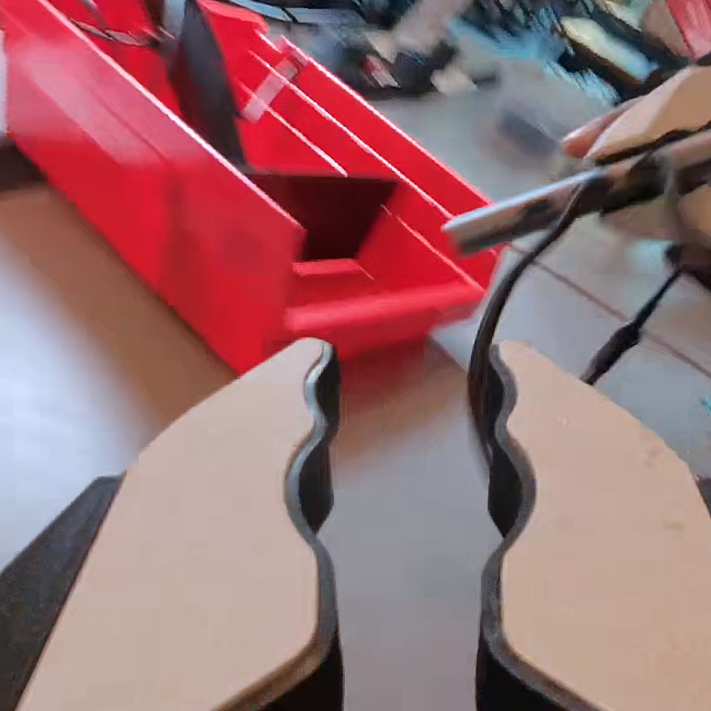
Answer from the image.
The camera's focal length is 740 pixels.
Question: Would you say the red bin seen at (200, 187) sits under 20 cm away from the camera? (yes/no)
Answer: No

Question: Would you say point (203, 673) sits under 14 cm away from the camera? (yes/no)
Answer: Yes

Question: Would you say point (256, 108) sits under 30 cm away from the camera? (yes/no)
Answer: No

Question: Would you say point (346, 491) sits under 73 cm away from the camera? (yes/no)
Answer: Yes

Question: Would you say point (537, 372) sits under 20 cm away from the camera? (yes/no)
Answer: Yes

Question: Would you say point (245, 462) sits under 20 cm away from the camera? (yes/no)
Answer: Yes

